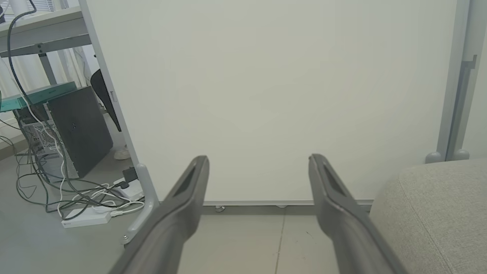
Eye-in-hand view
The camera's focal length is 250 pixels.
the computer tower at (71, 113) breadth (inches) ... 18.4
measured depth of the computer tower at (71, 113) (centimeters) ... 134.0
